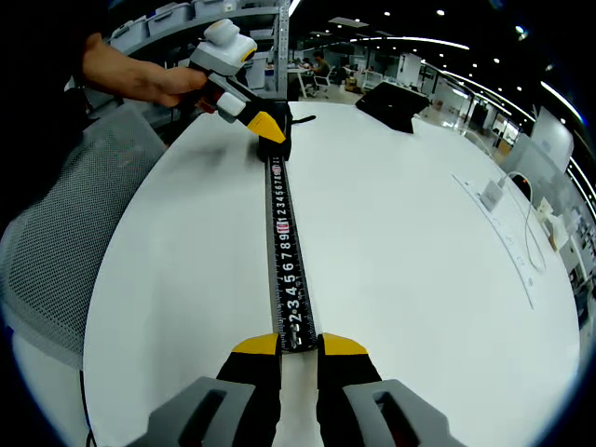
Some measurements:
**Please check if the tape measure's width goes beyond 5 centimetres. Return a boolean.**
false

